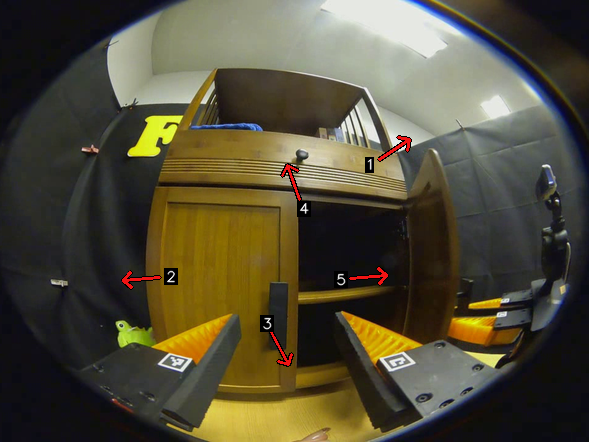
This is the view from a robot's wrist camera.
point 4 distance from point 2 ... 83 cm
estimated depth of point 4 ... 38 cm
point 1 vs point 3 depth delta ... 167 cm
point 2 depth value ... 55 cm
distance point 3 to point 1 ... 266 cm
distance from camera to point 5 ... 49 cm
